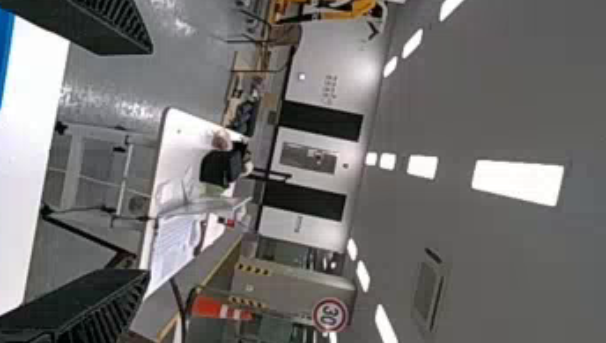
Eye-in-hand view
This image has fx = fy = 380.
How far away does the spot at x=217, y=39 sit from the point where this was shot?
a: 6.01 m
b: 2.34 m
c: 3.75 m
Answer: c
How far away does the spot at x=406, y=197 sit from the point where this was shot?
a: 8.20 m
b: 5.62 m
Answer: b
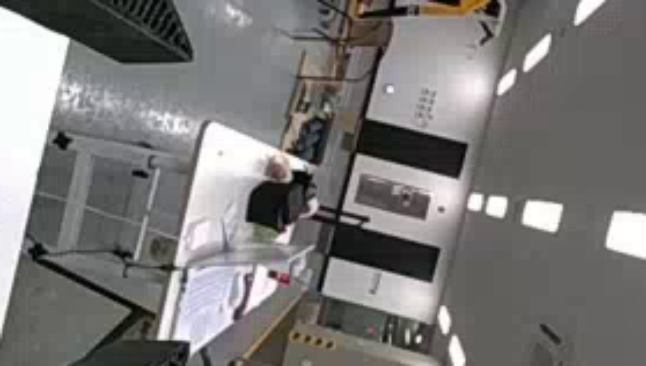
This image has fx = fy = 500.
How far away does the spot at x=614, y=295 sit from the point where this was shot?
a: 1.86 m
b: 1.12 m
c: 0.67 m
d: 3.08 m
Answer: d
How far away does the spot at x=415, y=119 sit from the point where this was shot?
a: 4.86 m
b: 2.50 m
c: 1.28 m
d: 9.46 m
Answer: d
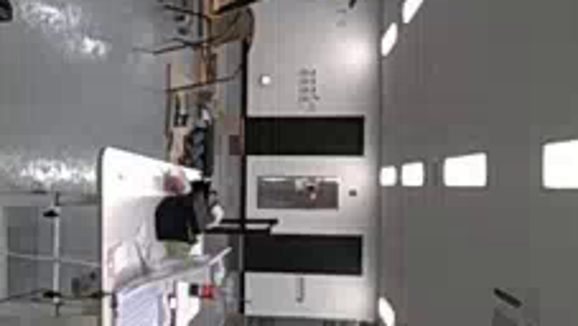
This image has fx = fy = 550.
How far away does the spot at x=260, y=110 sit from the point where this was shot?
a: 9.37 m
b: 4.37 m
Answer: a
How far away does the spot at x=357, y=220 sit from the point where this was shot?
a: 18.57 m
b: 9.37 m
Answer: b
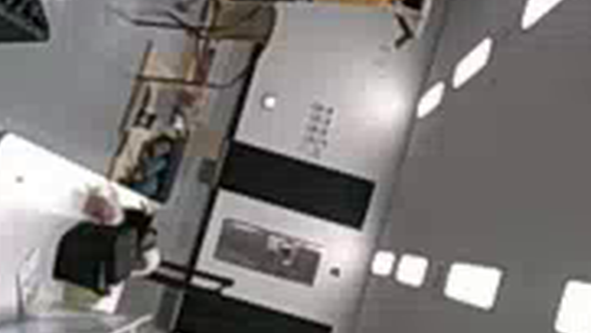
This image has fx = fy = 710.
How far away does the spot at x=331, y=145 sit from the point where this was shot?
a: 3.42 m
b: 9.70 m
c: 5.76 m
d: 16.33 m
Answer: b
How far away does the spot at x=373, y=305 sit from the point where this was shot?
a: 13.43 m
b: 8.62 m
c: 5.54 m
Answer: b
